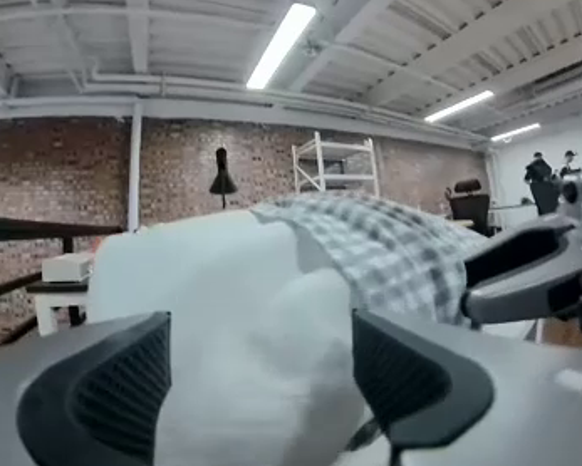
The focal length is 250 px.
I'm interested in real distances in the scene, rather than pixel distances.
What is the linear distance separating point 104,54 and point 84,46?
0.833 feet

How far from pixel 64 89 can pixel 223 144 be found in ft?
7.43

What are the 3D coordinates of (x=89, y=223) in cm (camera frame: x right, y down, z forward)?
(-224.7, -3.0, 236.0)

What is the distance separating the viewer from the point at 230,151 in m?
3.10

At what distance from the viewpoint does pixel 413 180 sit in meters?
4.53

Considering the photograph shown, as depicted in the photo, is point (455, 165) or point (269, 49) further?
point (455, 165)

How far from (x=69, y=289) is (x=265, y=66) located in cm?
221.7

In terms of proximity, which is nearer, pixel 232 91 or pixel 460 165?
pixel 232 91

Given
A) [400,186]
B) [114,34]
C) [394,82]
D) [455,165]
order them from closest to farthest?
[114,34] → [394,82] → [400,186] → [455,165]

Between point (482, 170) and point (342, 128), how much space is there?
14.766 ft

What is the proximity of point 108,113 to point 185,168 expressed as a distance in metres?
1.20

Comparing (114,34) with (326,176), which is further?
(326,176)

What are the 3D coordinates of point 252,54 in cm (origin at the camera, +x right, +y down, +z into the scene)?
(-42.4, -209.0, 249.7)

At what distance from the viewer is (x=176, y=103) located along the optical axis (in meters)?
2.74

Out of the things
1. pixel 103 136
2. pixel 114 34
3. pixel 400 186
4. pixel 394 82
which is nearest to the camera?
pixel 114 34

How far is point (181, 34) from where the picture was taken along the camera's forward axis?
1.98 metres

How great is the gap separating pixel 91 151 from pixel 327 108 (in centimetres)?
331.1

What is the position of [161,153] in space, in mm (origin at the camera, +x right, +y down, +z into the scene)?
(-1557, -934, 2711)

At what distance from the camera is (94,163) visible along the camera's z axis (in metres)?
2.36

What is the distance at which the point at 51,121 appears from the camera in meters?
2.08

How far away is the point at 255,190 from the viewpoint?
3258 mm

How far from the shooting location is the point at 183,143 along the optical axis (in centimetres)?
283.4

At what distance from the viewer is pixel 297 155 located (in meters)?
3.41
